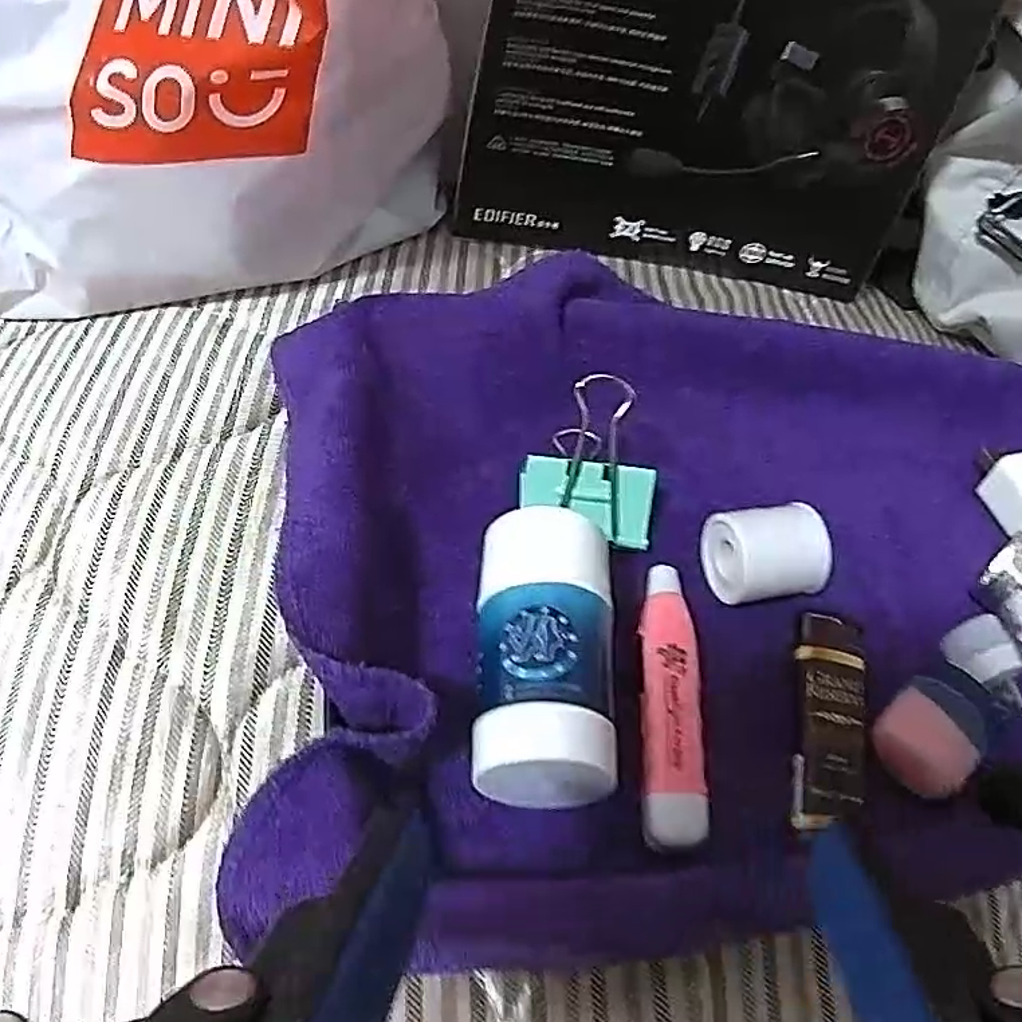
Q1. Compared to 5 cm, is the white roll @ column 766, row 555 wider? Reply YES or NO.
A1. NO.

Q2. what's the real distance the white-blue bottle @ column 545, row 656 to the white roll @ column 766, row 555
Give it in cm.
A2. About 8.3 cm.

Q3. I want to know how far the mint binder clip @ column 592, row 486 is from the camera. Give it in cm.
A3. About 25.5 cm.

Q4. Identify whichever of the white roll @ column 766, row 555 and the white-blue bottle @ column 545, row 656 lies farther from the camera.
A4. The white roll.

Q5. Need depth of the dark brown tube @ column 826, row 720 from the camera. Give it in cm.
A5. About 23.6 cm.

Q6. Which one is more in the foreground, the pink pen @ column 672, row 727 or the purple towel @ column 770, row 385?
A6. The pink pen.

